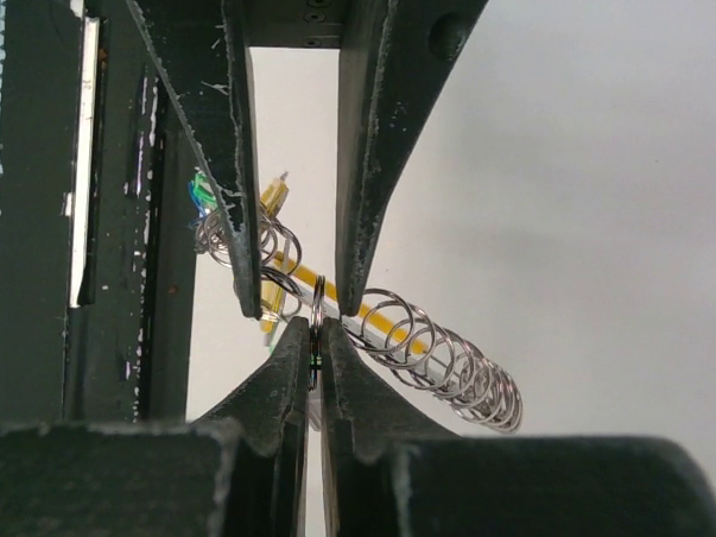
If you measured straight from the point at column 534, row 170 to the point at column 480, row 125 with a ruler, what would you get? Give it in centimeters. 6.5
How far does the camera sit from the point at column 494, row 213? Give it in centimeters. 46.8
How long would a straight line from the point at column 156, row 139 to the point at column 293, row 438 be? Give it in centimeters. 39.3
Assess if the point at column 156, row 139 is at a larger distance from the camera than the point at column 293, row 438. yes
